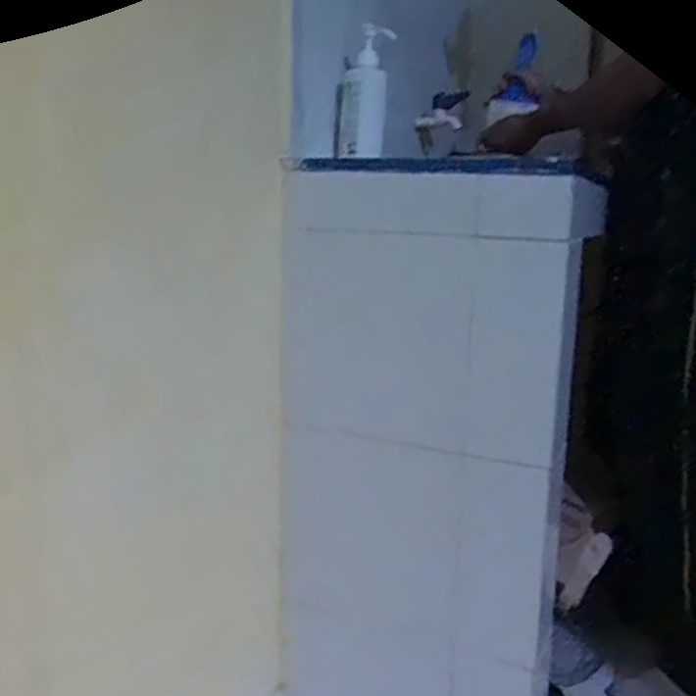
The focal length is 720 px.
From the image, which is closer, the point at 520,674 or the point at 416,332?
the point at 520,674

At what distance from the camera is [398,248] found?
110.8 centimetres

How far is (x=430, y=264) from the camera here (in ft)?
3.51

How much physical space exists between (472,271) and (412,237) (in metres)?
0.12

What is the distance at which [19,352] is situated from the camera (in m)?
0.70

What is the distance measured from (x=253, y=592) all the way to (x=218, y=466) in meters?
0.20

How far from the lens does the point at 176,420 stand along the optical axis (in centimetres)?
103.3

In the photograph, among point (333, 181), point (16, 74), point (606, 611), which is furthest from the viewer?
point (606, 611)

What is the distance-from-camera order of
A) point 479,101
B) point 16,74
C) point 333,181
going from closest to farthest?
point 16,74
point 333,181
point 479,101

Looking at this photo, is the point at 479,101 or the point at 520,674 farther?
the point at 479,101

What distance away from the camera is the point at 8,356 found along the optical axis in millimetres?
684

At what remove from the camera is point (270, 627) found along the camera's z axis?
1.08 metres

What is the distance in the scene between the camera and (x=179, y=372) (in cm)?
102.9

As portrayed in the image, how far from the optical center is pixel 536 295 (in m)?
0.93

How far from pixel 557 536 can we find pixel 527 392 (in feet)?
0.93

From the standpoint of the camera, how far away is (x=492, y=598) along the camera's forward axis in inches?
40.82

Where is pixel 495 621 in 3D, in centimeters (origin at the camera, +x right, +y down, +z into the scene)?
(21.3, 39.5, 103.8)

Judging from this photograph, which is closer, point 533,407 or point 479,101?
point 533,407

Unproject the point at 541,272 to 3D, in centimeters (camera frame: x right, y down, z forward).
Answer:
(24.4, -9.6, 90.9)

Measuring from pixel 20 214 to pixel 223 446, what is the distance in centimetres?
47.8

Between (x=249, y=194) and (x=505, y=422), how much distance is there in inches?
19.42

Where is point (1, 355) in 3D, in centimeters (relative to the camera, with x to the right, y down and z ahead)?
(-32.6, 0.7, 67.7)

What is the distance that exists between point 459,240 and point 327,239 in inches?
10.58
